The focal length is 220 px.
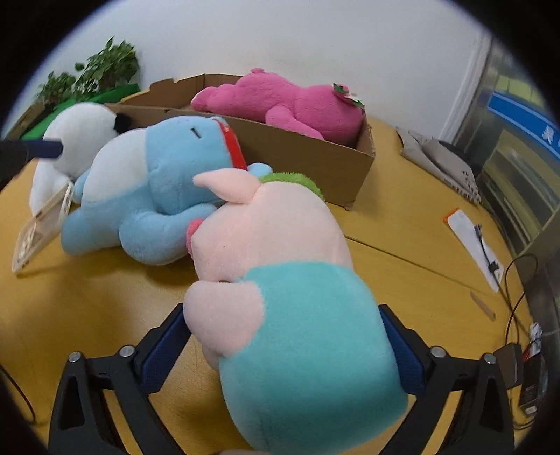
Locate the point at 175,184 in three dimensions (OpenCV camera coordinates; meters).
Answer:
(-0.081, -0.044, 0.146)

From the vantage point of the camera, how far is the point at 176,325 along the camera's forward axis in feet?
0.293

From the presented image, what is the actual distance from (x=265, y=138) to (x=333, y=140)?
17.3 centimetres

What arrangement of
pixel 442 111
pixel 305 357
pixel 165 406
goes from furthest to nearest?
pixel 442 111
pixel 165 406
pixel 305 357

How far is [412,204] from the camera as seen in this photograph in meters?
0.325

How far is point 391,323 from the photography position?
0.086 meters

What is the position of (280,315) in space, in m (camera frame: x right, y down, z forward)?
(0.000, 0.028, 0.079)

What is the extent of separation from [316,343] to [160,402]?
0.429 feet

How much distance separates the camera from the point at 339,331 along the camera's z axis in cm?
7.6

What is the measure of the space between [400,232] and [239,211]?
24.1 centimetres

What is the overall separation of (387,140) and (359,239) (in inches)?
19.52

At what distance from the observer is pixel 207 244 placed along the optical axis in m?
0.110

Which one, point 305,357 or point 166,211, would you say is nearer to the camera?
point 305,357

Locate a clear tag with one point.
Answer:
(42, 228)

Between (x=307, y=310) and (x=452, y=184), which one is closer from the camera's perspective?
(x=307, y=310)

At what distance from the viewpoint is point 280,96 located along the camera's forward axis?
0.324 m

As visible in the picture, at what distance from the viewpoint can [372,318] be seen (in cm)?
8.5

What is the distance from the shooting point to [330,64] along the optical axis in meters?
0.632
